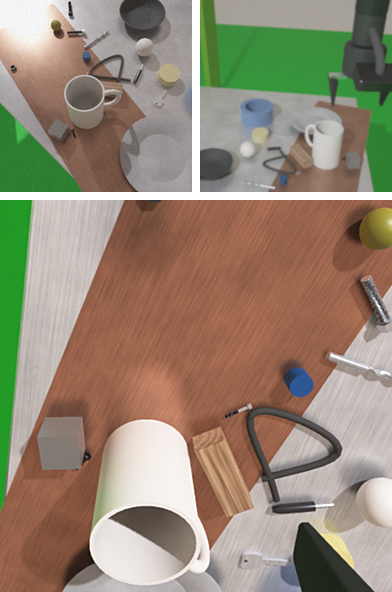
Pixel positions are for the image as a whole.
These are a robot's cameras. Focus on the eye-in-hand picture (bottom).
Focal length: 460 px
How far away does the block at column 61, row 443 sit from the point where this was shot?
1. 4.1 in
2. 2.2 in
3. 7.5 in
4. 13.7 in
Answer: 4
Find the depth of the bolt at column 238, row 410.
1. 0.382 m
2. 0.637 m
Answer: 1
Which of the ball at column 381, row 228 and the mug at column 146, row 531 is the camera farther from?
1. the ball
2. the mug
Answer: 2
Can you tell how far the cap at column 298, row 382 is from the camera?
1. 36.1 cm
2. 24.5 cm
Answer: 1
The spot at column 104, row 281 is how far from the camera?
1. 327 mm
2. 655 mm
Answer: 1
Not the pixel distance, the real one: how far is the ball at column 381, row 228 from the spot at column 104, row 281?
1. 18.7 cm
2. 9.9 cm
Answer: 1
